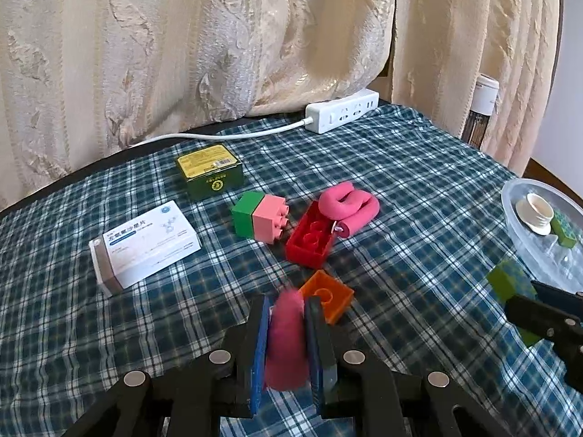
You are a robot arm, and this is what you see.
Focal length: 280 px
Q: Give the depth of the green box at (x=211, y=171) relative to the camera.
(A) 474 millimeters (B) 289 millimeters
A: B
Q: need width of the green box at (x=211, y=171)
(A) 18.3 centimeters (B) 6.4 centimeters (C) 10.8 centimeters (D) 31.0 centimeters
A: B
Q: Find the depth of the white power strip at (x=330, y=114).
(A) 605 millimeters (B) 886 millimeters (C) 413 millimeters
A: C
